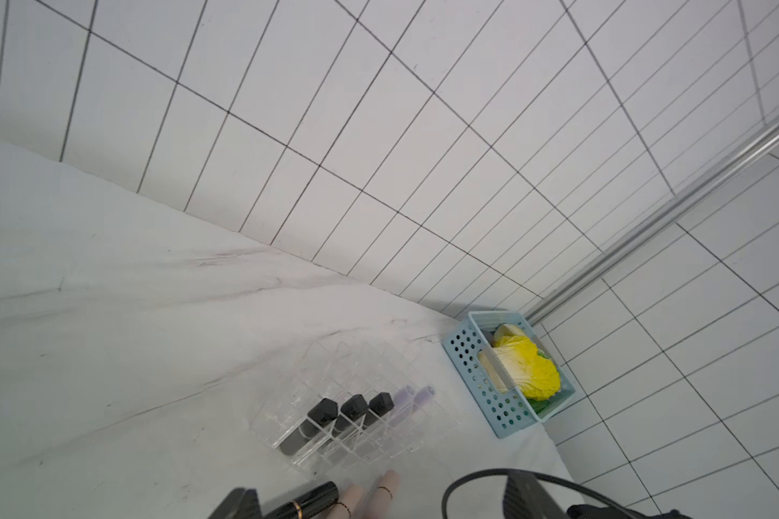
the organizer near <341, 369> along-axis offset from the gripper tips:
32.4 cm
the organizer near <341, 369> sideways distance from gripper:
2.6 cm left
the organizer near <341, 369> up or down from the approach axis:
down
